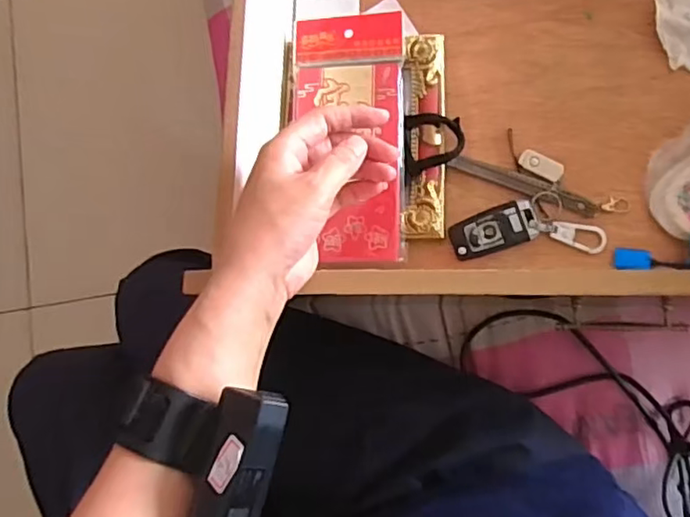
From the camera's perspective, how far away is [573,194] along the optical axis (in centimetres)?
48.9

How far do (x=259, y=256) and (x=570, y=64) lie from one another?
33.9 cm

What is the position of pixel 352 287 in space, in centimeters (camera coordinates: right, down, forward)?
(0.8, 2.3, 51.5)

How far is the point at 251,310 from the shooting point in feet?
1.130

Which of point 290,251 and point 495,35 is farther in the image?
point 495,35

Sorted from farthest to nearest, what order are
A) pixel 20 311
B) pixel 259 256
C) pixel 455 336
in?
pixel 20 311 > pixel 455 336 > pixel 259 256

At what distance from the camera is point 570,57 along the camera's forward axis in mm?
511

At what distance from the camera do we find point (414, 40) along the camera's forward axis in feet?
1.718

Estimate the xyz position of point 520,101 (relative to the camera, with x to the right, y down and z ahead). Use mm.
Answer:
(154, -137, 516)

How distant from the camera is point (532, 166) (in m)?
0.499

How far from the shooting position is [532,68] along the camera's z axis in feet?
1.698

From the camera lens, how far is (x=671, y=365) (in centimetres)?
49.8

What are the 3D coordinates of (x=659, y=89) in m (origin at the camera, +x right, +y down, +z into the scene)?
(0.271, -0.145, 0.498)

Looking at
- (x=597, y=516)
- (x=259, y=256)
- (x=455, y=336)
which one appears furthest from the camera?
(x=455, y=336)

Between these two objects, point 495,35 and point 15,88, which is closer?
point 495,35

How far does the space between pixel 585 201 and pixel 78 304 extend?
87.8 cm

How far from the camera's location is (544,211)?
19.66 inches

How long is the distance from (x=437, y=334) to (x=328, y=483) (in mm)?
171

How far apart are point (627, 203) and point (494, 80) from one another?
6.10 inches

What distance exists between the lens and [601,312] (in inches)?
19.98

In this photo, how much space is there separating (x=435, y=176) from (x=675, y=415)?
0.920 ft

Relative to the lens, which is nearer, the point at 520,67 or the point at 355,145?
the point at 355,145

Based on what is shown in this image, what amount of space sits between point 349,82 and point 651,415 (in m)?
0.375
